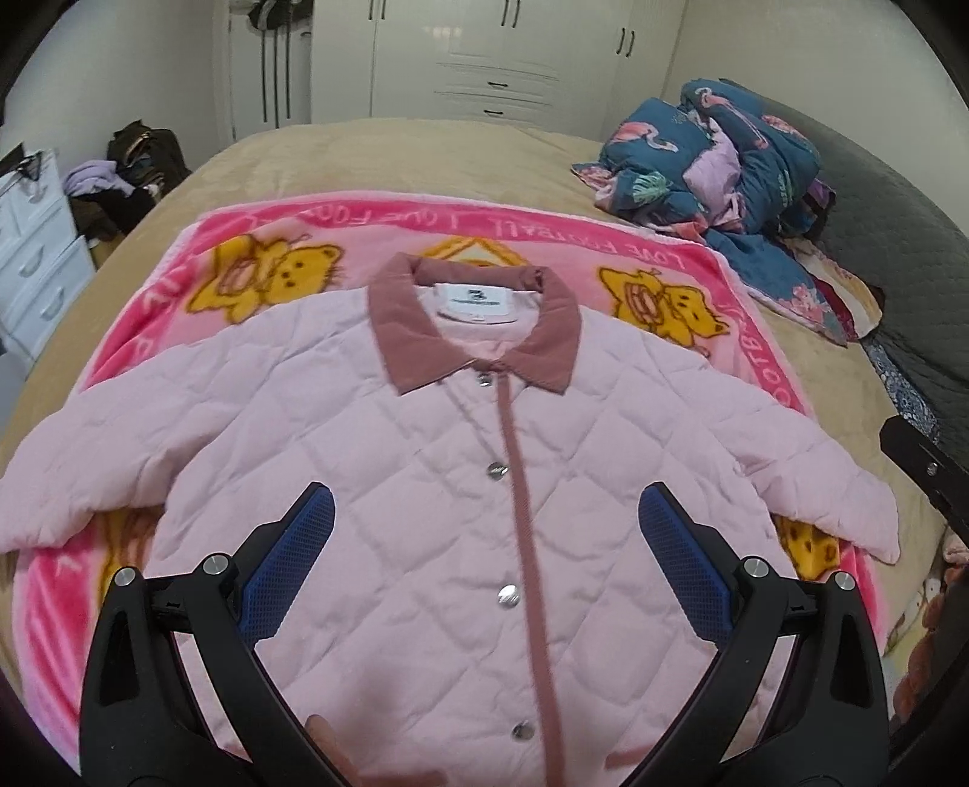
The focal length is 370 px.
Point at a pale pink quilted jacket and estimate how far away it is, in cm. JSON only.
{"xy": [394, 461], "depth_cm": 28.2}
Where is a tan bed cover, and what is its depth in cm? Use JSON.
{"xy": [364, 146], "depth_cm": 90.7}
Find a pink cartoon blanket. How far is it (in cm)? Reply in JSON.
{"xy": [485, 230], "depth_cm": 57.3}
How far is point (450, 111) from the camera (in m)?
1.932
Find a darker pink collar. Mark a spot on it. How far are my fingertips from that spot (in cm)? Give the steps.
Where the fingertips would meet: pixel (483, 483), depth ~ 13.1 cm
Darker pink collar: pixel (414, 353), depth ~ 34.3 cm
Forward = object depth - fingertip depth = 34.3 - 13.1 = 21.2 cm
Right of the fingertips ~ -6.5 cm
Down from the fingertips ~ -6.4 cm
Distance = sqrt(forward**2 + right**2 + down**2) = sqrt(21.2**2 + (-6.5)**2 + (-6.4)**2) = 23.1 cm
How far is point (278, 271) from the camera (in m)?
0.439
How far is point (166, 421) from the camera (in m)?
0.232
